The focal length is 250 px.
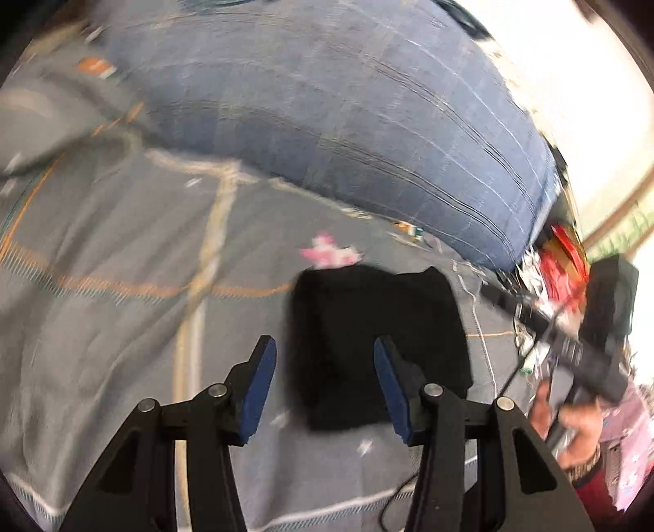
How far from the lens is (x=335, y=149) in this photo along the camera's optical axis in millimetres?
353

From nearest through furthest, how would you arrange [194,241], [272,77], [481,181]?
[194,241], [272,77], [481,181]

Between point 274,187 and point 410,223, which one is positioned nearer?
point 274,187

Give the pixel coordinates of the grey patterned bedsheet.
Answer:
(102, 327)

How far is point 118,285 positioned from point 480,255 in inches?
30.52

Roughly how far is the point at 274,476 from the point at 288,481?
0.040 ft

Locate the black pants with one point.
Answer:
(351, 327)

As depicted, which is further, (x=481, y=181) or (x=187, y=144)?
(x=481, y=181)

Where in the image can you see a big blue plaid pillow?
[368,123]

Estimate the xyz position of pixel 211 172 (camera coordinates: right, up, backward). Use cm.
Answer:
(-15.5, 13.9, -29.5)

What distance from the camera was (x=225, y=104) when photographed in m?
0.262

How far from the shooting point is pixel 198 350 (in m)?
0.171

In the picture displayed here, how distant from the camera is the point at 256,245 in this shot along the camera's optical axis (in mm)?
257

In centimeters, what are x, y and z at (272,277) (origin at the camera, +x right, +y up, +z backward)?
(-5.3, -0.2, -24.4)

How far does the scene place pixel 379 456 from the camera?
0.617ft

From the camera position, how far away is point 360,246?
350mm

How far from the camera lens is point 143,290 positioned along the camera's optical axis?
0.170 m

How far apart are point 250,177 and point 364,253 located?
0.196 metres

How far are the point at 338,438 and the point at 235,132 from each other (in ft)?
1.264

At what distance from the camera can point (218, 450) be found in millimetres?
50
